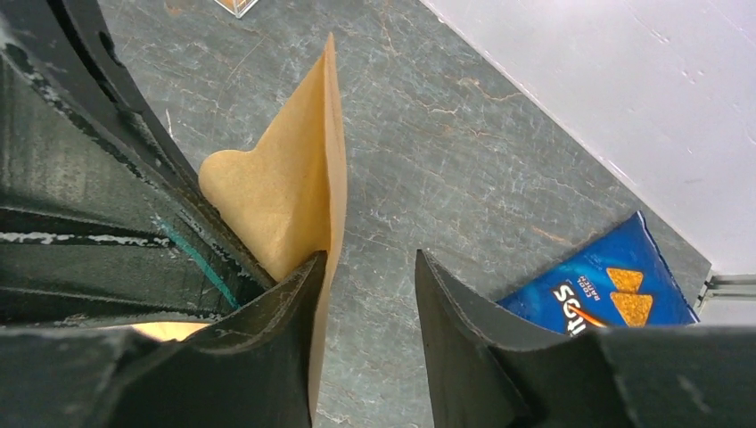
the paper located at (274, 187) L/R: left
